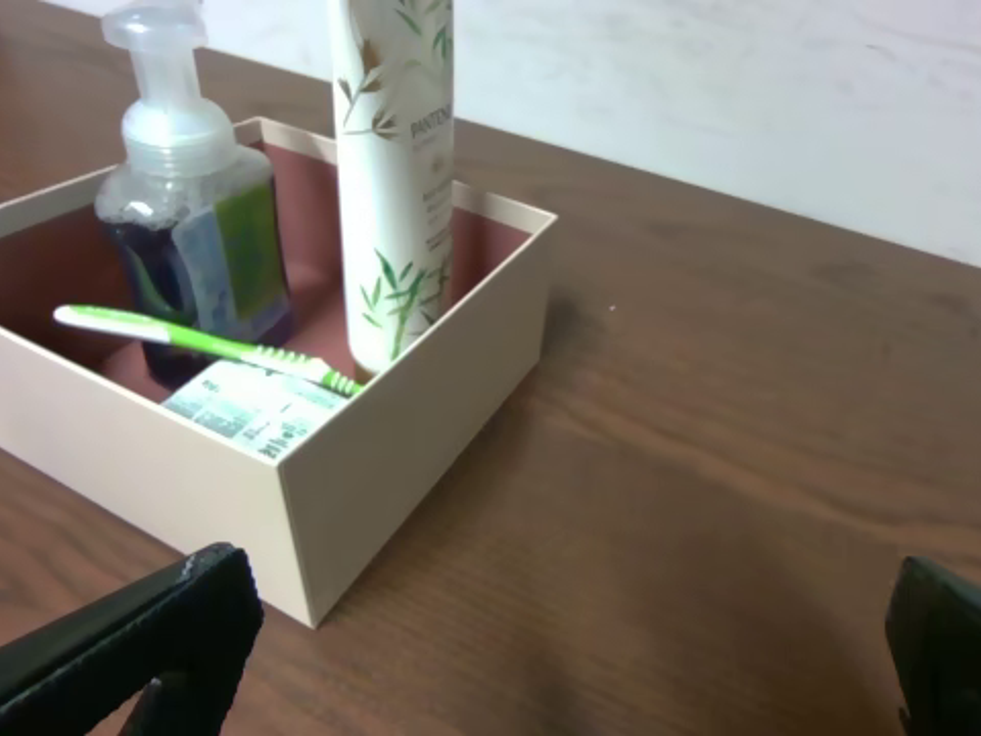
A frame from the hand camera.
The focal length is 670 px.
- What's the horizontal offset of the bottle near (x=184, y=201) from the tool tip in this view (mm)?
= left by 160
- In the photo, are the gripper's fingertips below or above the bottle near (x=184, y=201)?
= below
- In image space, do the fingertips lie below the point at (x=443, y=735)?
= no
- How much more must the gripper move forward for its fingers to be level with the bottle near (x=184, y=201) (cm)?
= 20.7
